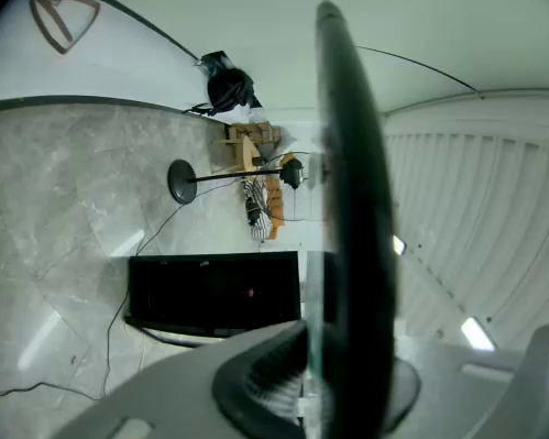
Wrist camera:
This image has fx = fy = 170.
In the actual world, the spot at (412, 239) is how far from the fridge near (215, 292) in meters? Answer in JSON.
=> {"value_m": 3.06}
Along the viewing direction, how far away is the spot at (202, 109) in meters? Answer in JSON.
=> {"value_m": 1.43}
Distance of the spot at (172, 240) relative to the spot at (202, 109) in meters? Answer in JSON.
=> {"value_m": 1.24}
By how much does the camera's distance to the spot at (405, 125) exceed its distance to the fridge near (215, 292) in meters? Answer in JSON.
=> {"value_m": 1.16}
